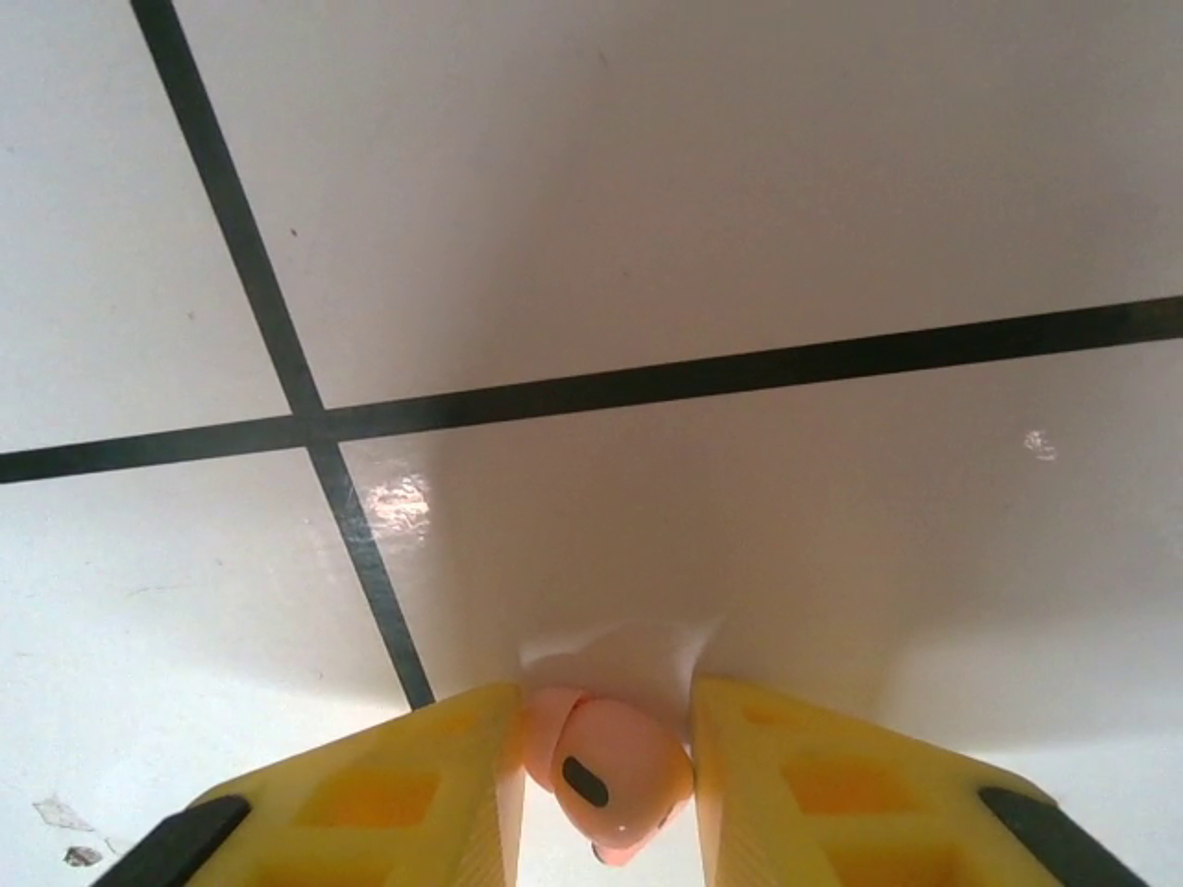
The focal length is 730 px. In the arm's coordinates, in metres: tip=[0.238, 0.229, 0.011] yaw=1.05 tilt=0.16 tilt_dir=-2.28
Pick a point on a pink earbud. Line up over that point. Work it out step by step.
Pink earbud: at (618, 771)
Going straight down, the gripper lands at: (607, 720)
Error right in the picture ~ 0.002 m
Error up in the picture ~ -0.002 m
Picture right, in the arm's axes = (cos(yaw), sin(yaw)) = (cos(1.05), sin(1.05)) = (0.498, 0.867)
Picture up, in the arm's axes = (-sin(yaw), cos(yaw)) = (-0.867, 0.498)
Move = error right * picture right + error up * picture up = 0.002 * (0.498, 0.867) + (-0.002) * (-0.867, 0.498) = (0.003, 0.001) m
Target = tip + move = (0.238, 0.229) + (0.003, 0.001) = (0.241, 0.230) m
Distance to move = sqrt(0.003**2 + 0.001**2) = 0.003 m
Lined up before moving (within 0.02 m)? 0.003 < 0.02, so yes
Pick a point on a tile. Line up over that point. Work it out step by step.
Tile: at (130, 328)
Going straight down, the gripper lands at: (607, 720)
Error right in the picture ~ -0.050 m
Error up in the picture ~ 0.051 m
Picture right, in the arm's axes = (cos(yaw), sin(yaw)) = (cos(1.05), sin(1.05)) = (0.498, 0.867)
Picture up, in the arm's axes = (-sin(yaw), cos(yaw)) = (-0.867, 0.498)
Move = error right * picture right + error up * picture up = -0.050 * (0.498, 0.867) + 0.051 * (-0.867, 0.498) = (-0.069, -0.018) m
Target = tip + move = (0.238, 0.229) + (-0.069, -0.018) = (0.169, 0.211) m
Distance to move = sqrt((-0.069)**2 + (-0.018)**2) = 0.071 m
Lined up before moving (within 0.02 m)? 0.071 >= 0.02, so no
